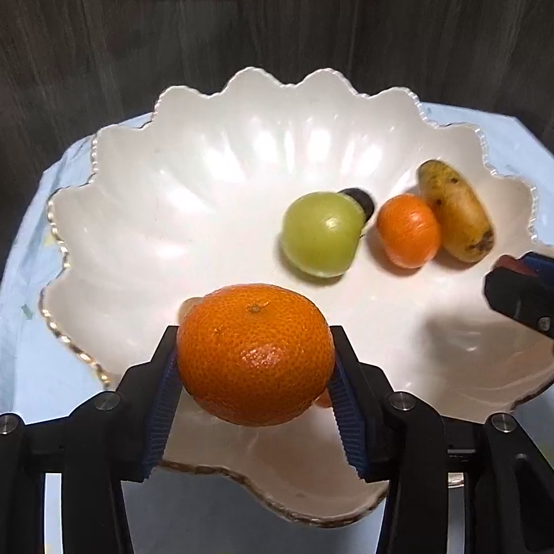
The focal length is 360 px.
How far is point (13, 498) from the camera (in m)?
0.043
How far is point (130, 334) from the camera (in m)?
0.158
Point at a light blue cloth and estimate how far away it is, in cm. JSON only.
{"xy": [205, 543], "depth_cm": 12.1}
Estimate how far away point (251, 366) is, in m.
0.085
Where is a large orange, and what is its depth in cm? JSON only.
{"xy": [256, 350], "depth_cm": 8.7}
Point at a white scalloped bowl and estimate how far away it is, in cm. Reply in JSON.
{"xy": [182, 204], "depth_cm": 23.4}
